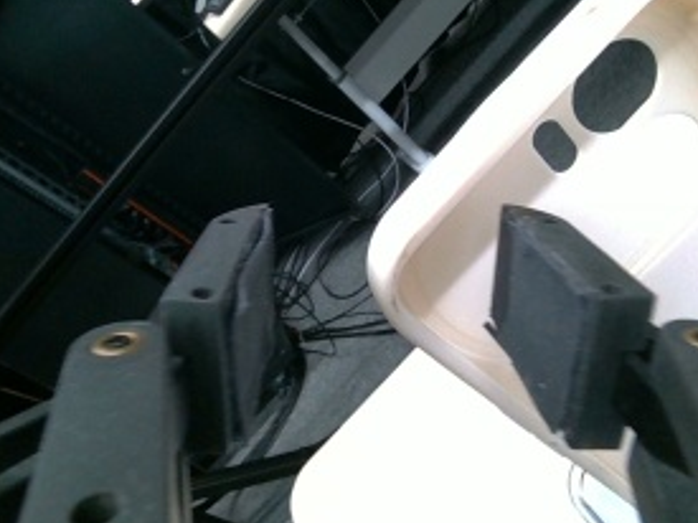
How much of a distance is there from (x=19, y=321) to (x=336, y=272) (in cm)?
90.6

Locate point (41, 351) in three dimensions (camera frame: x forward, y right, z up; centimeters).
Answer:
(113.0, -63.4, -18.6)

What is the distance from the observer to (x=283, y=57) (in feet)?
5.106

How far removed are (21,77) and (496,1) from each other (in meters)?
1.481

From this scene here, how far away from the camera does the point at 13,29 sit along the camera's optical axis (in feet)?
4.158

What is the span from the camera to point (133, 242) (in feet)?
5.432

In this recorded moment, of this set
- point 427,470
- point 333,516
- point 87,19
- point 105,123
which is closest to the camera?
point 427,470

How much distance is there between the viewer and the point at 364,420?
35.0cm

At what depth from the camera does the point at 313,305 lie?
1.627m

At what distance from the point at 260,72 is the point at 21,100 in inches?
25.38

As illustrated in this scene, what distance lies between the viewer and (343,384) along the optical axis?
4.476 ft

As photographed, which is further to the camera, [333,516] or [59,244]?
[59,244]

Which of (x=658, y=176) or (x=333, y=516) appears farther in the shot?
(x=333, y=516)

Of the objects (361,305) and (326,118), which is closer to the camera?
(361,305)

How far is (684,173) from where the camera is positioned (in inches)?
5.93

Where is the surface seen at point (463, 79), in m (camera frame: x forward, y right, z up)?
(1.727, 0.361, 0.575)

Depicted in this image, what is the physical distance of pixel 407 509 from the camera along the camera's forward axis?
289mm

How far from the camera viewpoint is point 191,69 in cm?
127.3

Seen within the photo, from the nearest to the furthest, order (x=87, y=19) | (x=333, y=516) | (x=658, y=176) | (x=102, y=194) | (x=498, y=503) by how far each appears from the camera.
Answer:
(x=658, y=176) < (x=498, y=503) < (x=333, y=516) < (x=102, y=194) < (x=87, y=19)

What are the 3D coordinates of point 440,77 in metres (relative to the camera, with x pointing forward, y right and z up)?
(1.829, 0.306, 0.617)

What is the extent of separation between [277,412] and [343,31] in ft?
3.675

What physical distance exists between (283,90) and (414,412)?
140.8cm

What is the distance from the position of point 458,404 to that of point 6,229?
1.111 metres
